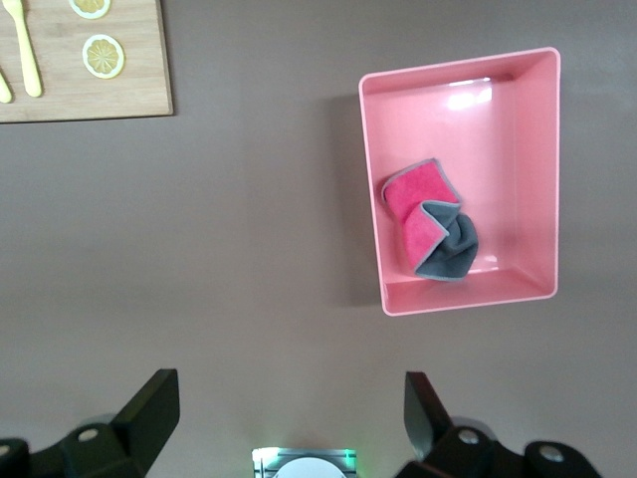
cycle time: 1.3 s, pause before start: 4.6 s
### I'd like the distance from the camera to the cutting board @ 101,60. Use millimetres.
approximately 550 millimeters

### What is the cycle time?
The cycle time is 1.3 s.

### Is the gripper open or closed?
The gripper is open.

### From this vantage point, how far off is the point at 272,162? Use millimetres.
approximately 597 millimeters

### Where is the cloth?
The cloth is in the pink bin.

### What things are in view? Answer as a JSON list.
["pink bin", "pink and grey cloth", "wooden board", "lemon slices", "light yellow utensils", "black gripper fingers"]

